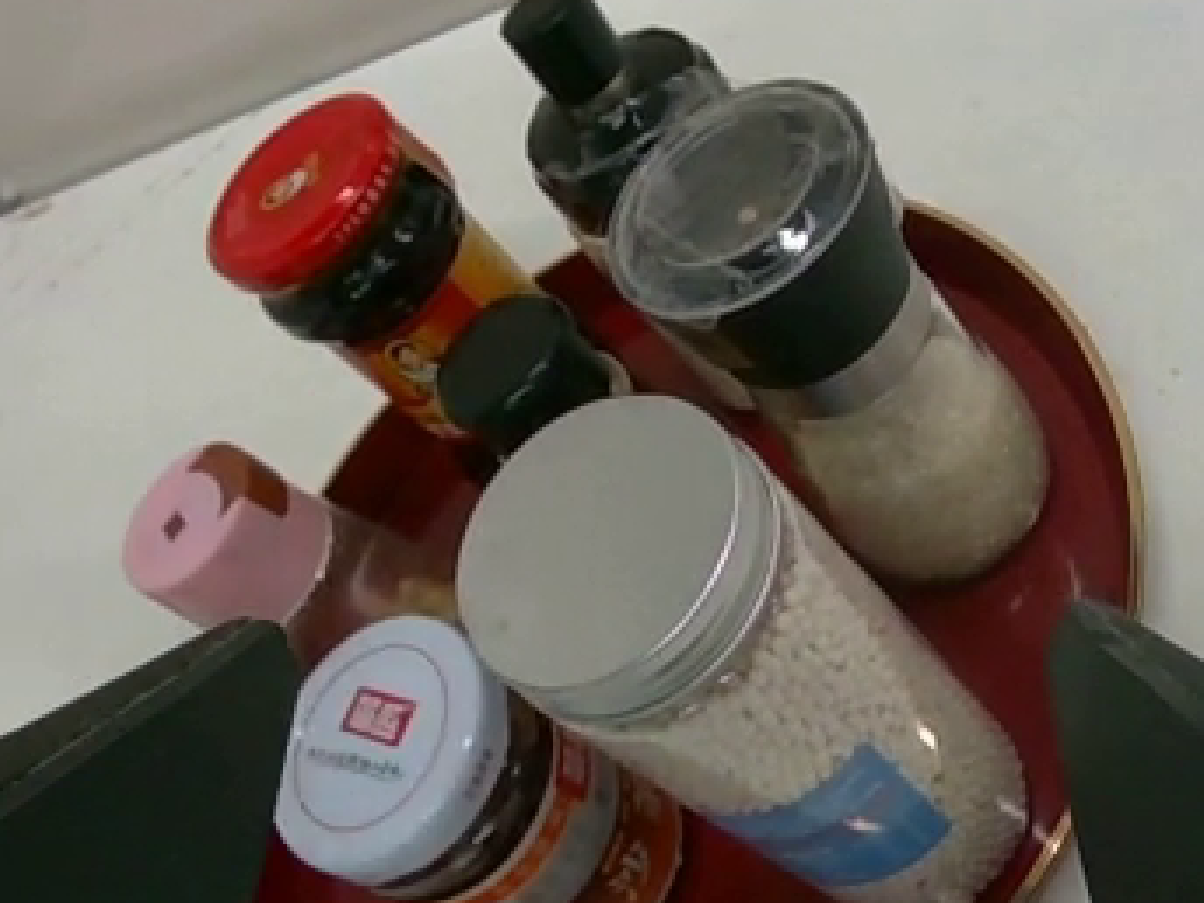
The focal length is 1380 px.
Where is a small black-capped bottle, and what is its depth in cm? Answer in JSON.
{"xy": [516, 358], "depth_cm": 34.0}
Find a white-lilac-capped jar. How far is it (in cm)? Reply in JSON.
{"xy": [393, 750], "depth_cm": 30.7}
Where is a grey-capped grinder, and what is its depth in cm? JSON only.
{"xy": [761, 215], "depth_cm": 28.3}
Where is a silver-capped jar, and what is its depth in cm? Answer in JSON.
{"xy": [621, 558], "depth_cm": 22.9}
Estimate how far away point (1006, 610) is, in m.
0.36
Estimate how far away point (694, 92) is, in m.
0.36
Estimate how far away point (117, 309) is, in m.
0.71
